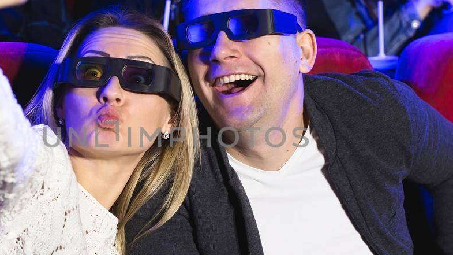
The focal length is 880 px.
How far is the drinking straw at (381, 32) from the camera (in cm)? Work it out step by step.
Edges: (380, 0), (381, 57)
Actual size ≈ 13.9 cm
Apparent size = √((381 - 380)² + (57 - 0)²) = 57 px
Distance = focal length · actual size / apparent size = 880 · 13.9 / 57 = 214.6 cm
